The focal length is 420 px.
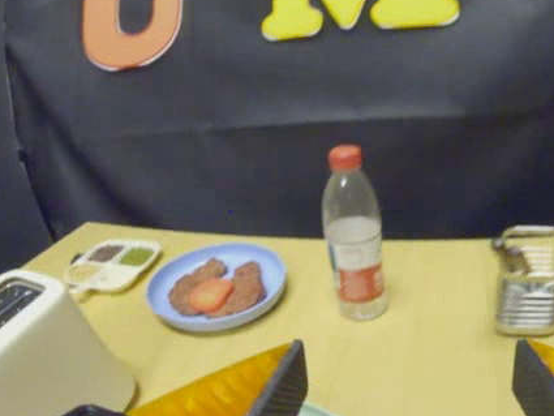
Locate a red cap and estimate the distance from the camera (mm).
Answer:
(346,158), 422 mm

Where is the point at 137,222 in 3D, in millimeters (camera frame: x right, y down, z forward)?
(-348, 47, 992)

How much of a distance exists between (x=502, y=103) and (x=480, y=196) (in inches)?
7.98

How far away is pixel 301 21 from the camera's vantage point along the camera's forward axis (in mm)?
694

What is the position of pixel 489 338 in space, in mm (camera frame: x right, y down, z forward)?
(222, 175, 405)

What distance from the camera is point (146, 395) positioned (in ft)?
1.381

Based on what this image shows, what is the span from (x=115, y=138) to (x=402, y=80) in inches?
25.48

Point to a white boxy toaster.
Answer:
(12,356)

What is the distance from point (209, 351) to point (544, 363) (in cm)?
44.4

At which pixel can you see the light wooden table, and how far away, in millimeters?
(442, 367), 385 millimeters

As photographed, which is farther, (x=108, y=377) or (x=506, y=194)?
(x=506, y=194)

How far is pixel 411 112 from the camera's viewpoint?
2.253 ft

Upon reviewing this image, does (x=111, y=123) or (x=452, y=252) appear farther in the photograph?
(x=111, y=123)

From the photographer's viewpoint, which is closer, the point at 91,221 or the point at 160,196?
the point at 160,196

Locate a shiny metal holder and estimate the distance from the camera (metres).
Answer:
(531, 281), 0.397 metres

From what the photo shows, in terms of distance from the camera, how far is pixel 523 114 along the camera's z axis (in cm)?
61.2

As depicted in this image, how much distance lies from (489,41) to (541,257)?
43.3 centimetres

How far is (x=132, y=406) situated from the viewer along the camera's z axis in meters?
0.406

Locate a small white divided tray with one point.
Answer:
[114, 262]

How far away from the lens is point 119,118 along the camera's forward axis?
88.7cm

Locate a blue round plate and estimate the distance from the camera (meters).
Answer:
(217, 288), 0.576 meters

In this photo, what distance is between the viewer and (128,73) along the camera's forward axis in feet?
2.756

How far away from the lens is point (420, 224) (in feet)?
2.529
